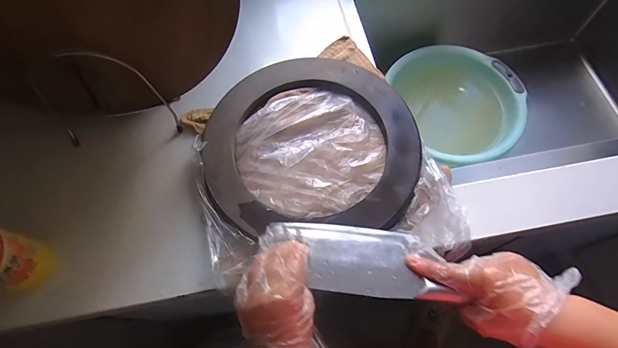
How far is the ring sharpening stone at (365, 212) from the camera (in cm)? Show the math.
Endpoints: (201, 150), (422, 150)
True size ≈ 29.7 cm
Size in the image = 422 - 201 = 221 px
Focal length ≈ 350 px
Depth = focal length × true size / size in the image = 350 × 29.7 / 221 = 47.0 cm
